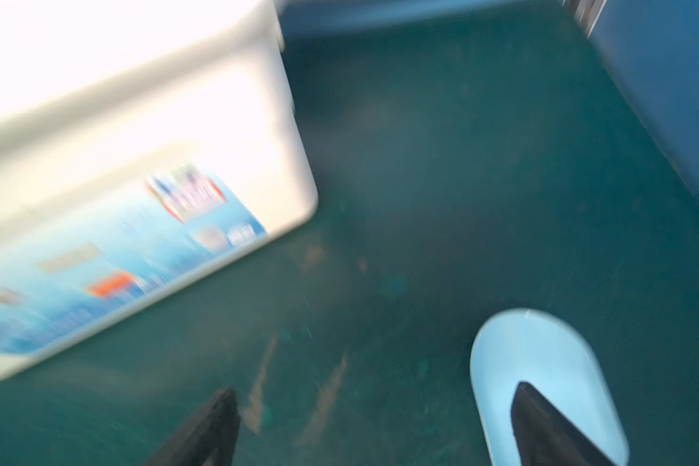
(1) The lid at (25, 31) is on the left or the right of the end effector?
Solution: Left.
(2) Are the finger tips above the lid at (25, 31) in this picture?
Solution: No.
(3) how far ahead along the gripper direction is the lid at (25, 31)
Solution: 2.8 inches.
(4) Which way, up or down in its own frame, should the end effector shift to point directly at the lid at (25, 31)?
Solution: Up.
